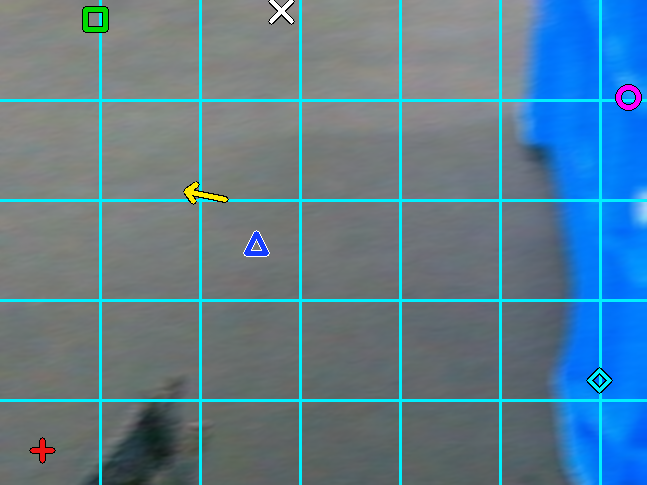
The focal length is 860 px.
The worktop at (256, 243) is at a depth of 44.1 cm.
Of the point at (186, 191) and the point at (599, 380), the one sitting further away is the point at (186, 191).
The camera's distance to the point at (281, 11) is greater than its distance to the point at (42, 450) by 46.1 cm.
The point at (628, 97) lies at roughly 20.0 cm from the camera.
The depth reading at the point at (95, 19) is 77.3 cm.
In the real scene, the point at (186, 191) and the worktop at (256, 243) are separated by 7.3 cm, point to point.
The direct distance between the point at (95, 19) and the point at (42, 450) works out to 52.9 cm.
